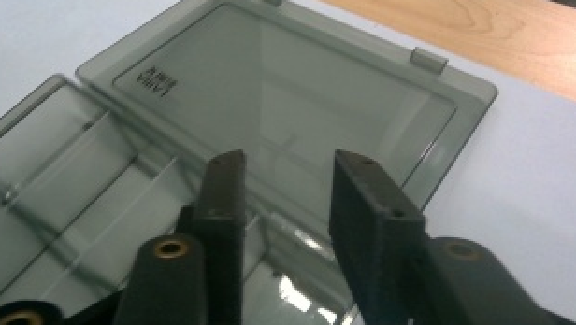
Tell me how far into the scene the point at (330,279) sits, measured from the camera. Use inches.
Estimated at 7.5 in.

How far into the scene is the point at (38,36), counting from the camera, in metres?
The point at (38,36) sits about 0.293 m away.

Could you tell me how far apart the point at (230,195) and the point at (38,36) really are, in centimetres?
Best guess: 29.4 cm.

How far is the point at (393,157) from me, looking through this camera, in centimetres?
Looks like 22.4 cm.

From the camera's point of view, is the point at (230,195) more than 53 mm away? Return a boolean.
true

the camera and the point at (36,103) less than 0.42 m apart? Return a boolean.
true

